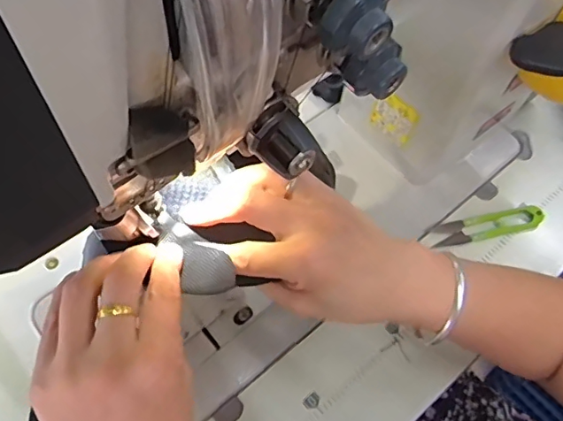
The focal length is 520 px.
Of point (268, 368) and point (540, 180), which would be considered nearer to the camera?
point (268, 368)

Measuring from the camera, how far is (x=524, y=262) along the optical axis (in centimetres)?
60.0

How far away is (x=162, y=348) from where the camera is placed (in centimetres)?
23.7

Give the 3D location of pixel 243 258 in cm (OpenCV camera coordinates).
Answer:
(-2.1, 2.7, 29.1)

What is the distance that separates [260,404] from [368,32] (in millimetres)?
365

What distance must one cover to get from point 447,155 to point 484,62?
0.646 ft

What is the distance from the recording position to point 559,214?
0.561m

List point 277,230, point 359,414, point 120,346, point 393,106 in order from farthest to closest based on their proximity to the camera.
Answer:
point 393,106
point 359,414
point 277,230
point 120,346

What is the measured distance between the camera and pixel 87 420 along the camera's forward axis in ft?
0.753

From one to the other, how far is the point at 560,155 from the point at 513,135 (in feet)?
0.175

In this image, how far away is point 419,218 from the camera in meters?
0.539

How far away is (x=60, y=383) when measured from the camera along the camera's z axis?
0.229m

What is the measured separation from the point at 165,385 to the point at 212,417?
8.62 inches

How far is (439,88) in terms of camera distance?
43.4 cm

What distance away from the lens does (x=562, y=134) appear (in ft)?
1.902

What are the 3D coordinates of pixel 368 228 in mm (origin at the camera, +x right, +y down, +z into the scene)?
(52, 11, 309)

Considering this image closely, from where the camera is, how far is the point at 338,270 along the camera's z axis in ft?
0.932

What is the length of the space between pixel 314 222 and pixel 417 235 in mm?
279

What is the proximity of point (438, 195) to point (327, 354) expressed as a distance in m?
0.212

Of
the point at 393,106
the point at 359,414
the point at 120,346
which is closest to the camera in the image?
the point at 120,346

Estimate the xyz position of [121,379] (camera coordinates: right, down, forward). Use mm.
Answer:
(-69, 73, 224)

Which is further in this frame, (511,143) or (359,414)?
(511,143)

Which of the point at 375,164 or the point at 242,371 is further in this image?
the point at 375,164
